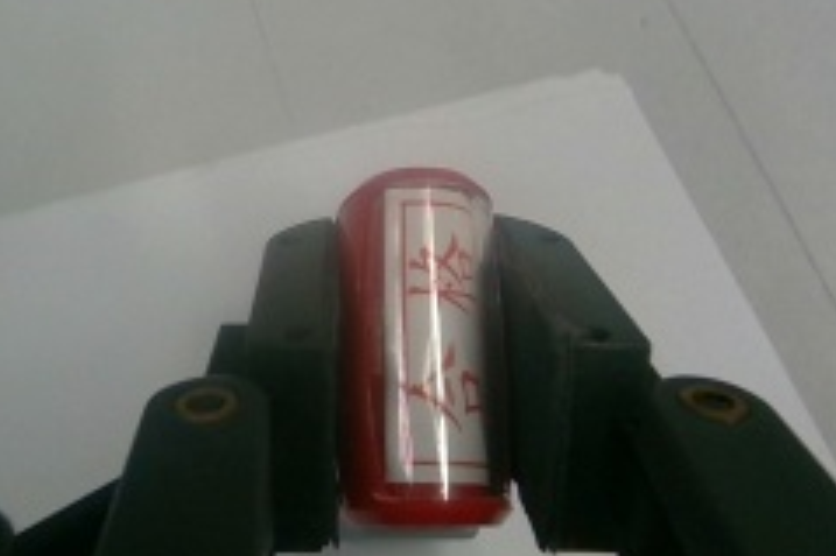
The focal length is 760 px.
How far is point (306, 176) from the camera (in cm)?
15.2
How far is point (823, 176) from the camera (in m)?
0.157
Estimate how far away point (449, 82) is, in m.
0.162
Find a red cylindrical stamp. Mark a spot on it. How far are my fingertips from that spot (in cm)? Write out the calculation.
Where the fingertips would meet: pixel (404, 298), depth ≈ 11.2 cm
Red cylindrical stamp: pixel (421, 309), depth ≈ 9.0 cm
Ahead = object depth - fingertip depth = 9.0 - 11.2 = -2.2 cm
Right of the fingertips ≈ 0.0 cm
Down from the fingertips ≈ 0.0 cm
Distance = sqrt(ahead^2 + right^2 + down^2) = sqrt((-2.2)^2 + 0.0^2 + 0.0^2) = 2.2 cm
